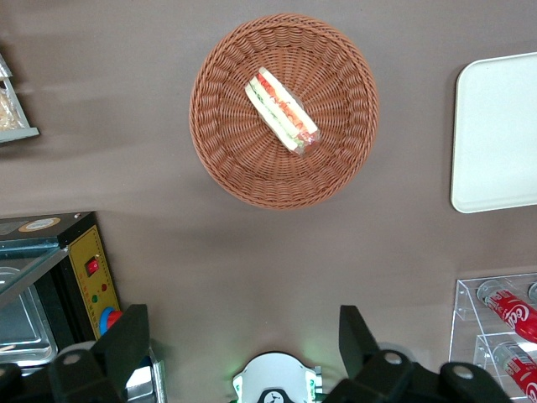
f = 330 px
Can the camera see the cream tray right now? Yes
What does the round reddish-brown basket at (226,160) measure across? Don't guess: give null if it isn't shown. 11.5 in
